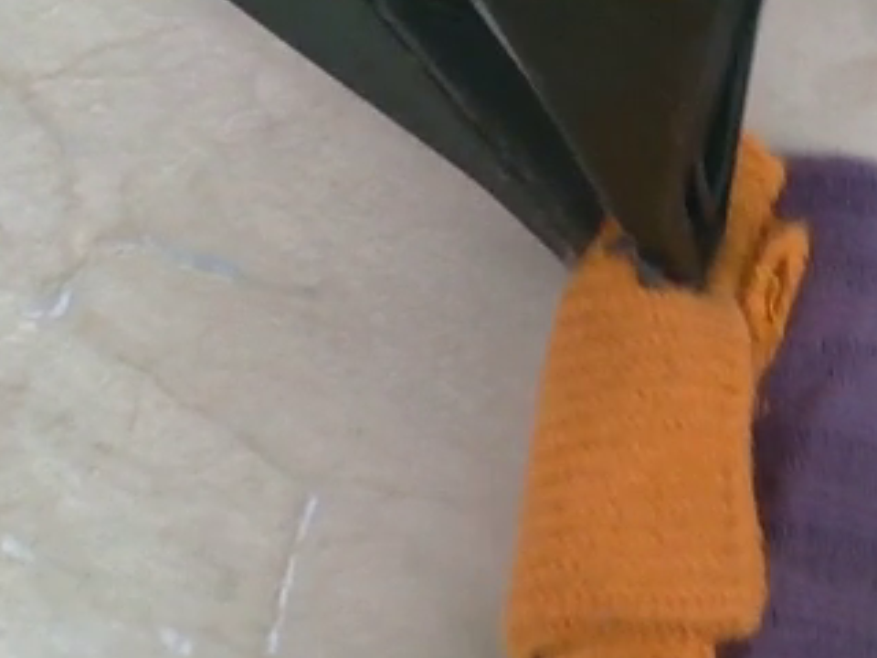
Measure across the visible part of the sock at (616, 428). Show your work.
Physical span ≈ 2.5 cm
Edge pixels: (538, 417), (749, 448)
Span in the image = √((749 − 538)² + (448 − 417)²) = 213 px
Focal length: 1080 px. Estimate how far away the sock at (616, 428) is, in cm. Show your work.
Depth = focal length × physical span / span in the image = 1080 × 2.5 / 213 = 12.7 cm
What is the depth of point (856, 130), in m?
0.178
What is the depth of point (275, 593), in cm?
14.5
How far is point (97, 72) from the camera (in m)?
0.160
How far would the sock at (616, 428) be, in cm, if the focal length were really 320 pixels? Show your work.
Depth = focal length × physical span / span in the image = 320 × 2.5 / 213 = 3.8 cm
